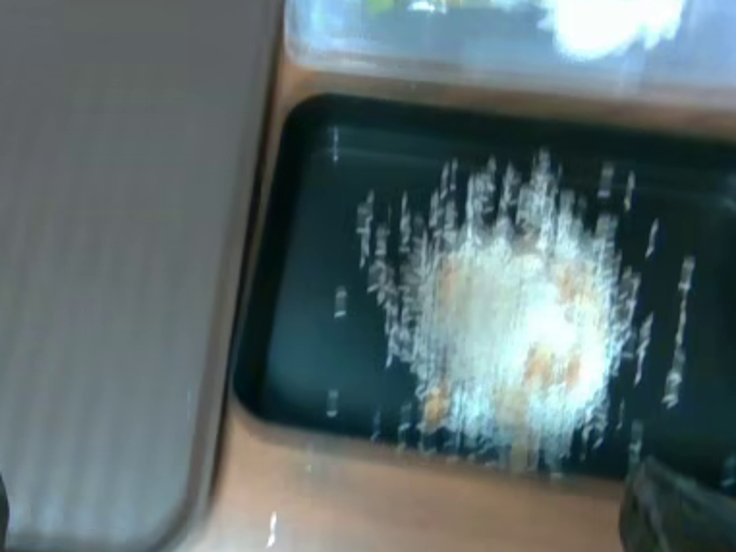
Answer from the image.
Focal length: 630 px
<question>Which way must you shift to be aligned with the black tray at pixel (729, 197): left or right?</question>
<answer>right</answer>
<question>Going 17 cm along the direction the fingers point: short of the black tray at pixel (729, 197) still? (Y/N)</question>
<answer>Y</answer>
